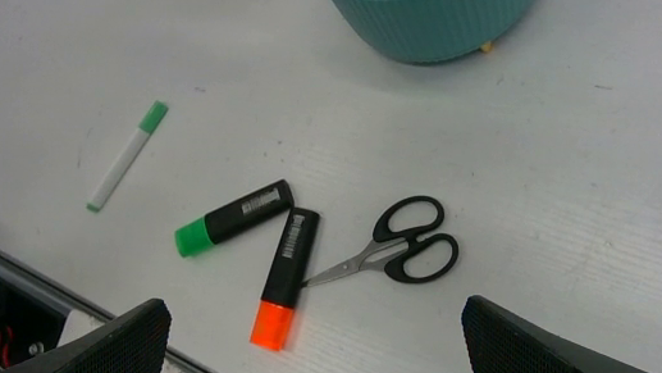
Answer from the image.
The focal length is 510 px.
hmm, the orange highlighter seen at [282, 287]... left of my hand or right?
left
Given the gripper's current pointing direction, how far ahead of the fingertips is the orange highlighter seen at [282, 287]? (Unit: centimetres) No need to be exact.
12 centimetres
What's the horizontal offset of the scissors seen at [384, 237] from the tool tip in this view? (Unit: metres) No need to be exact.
right by 0.05 metres
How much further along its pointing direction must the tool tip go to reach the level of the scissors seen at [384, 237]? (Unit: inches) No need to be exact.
6 inches
